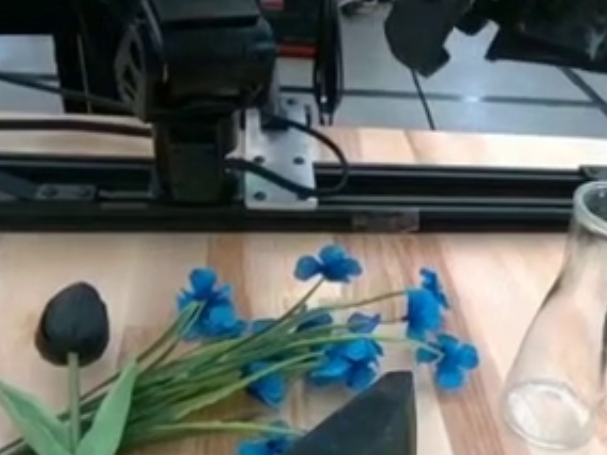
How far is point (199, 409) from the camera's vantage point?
14.84 inches

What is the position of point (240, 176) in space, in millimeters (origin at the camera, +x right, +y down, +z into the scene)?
(-43, -37, 548)

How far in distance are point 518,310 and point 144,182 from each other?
295 mm

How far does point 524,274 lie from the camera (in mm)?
501

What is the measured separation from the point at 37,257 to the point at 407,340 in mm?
254

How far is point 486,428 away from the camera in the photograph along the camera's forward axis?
37.3 cm

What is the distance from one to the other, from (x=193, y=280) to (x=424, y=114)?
2.641 metres

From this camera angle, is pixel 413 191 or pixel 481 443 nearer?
pixel 481 443

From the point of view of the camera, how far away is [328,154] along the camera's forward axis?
61.9 centimetres

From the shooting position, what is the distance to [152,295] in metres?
0.473

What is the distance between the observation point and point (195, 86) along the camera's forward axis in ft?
1.540

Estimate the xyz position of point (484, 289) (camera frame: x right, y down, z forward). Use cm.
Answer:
(13.0, 4.4, 48.5)

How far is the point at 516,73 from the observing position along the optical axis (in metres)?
3.454

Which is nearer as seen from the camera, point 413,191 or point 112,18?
point 413,191

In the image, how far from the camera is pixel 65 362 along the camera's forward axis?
0.394m

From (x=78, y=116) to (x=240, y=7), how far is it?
23.8 centimetres

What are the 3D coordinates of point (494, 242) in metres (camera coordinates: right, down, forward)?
(0.153, 0.011, 0.537)

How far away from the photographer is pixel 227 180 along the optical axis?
53.3 cm

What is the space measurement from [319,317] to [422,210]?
0.175 m

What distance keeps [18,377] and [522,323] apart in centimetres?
30.2

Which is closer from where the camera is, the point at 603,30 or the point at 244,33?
the point at 603,30

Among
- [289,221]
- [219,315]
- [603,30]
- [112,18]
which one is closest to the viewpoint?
[603,30]

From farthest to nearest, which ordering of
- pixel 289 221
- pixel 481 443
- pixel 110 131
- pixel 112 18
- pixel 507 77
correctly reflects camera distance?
pixel 507 77 > pixel 112 18 > pixel 110 131 > pixel 289 221 > pixel 481 443
